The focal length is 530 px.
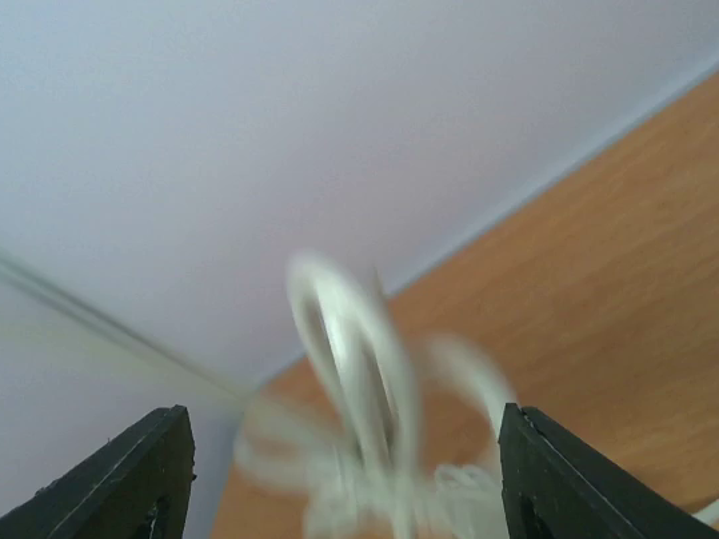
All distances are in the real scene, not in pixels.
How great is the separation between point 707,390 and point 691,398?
0.010 meters

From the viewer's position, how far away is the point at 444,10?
0.491 metres

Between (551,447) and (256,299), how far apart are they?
29.25 inches

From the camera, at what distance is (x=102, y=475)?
66mm

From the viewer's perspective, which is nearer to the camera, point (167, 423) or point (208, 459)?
point (167, 423)

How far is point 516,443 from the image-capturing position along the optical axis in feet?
0.292

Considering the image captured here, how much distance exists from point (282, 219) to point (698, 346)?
477mm

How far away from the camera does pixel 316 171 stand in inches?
24.73

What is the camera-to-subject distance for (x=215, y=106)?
57.9 centimetres

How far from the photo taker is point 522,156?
0.591 m

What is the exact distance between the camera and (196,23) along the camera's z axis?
51.6cm

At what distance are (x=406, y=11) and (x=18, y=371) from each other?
714 millimetres

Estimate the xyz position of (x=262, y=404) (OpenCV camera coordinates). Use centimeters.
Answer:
(-15.8, 21.9, 85.3)

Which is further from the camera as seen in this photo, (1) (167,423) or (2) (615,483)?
(1) (167,423)

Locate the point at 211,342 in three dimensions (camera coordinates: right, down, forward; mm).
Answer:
(-250, 122, 880)

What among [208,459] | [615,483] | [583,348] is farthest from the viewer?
[208,459]

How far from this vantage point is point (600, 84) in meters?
0.528
